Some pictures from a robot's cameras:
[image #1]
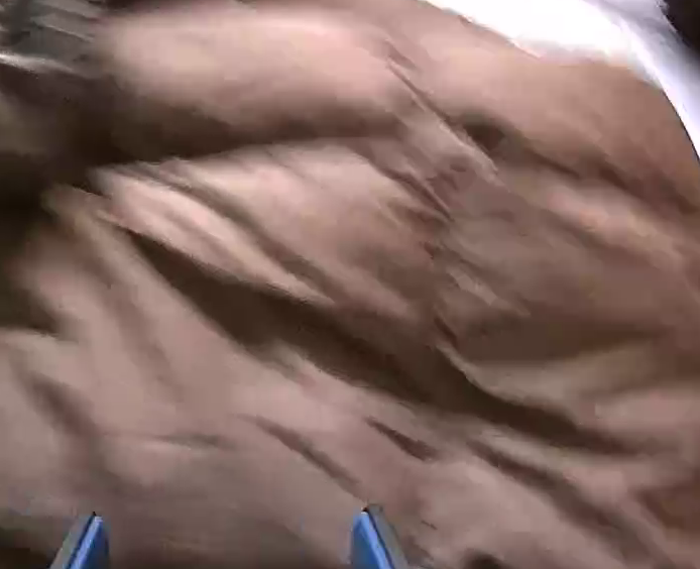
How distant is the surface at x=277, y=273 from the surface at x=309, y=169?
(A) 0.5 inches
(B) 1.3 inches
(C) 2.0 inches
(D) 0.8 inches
(B) 1.3 inches
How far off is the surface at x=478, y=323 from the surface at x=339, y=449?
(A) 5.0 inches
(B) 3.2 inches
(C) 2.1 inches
(C) 2.1 inches
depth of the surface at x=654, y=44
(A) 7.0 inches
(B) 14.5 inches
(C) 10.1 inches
(B) 14.5 inches
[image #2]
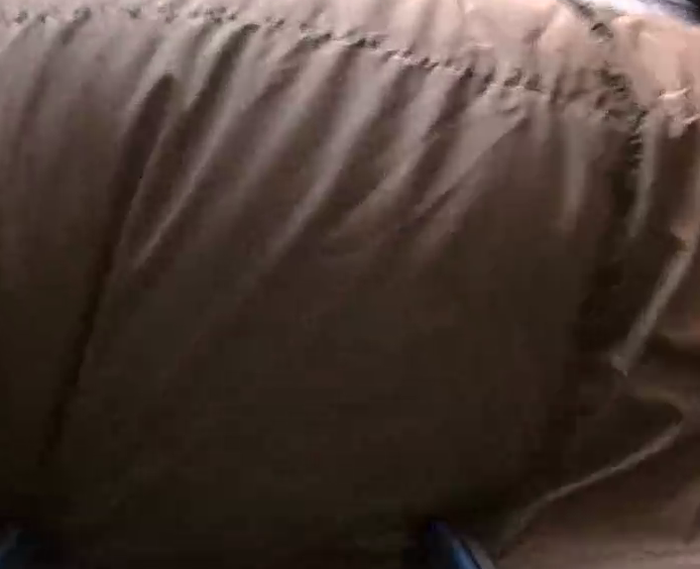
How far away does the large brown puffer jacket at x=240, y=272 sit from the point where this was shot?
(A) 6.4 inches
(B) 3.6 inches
(B) 3.6 inches
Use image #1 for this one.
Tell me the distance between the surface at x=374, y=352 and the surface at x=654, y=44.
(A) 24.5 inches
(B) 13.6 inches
(B) 13.6 inches
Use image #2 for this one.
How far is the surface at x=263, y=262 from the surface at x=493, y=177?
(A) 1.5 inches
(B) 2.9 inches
(A) 1.5 inches
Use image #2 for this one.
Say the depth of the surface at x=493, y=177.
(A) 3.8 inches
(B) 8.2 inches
(A) 3.8 inches
